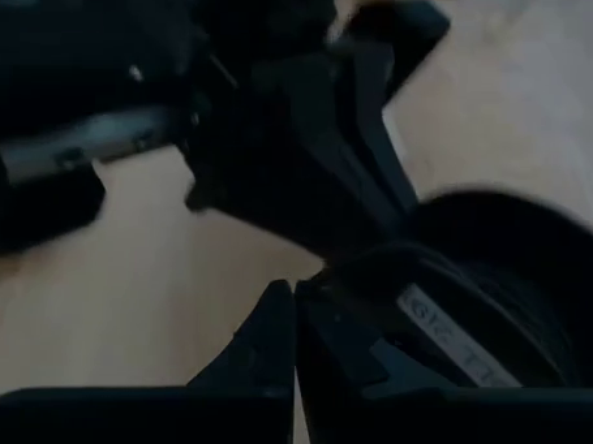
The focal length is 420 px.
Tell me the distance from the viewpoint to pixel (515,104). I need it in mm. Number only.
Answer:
264
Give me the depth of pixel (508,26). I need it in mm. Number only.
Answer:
314
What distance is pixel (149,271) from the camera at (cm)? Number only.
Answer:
20.7
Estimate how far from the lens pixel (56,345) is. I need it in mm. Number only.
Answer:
185
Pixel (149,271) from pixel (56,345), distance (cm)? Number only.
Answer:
5.4
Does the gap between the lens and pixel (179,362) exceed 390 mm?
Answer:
no
